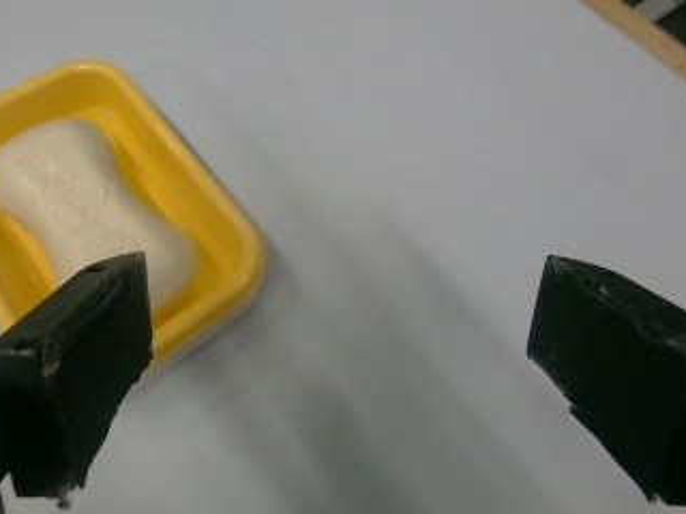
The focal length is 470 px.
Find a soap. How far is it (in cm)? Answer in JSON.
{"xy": [80, 210], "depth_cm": 16.7}
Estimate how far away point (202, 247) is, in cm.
19.8
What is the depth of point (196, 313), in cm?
16.3
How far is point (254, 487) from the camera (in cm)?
17.7
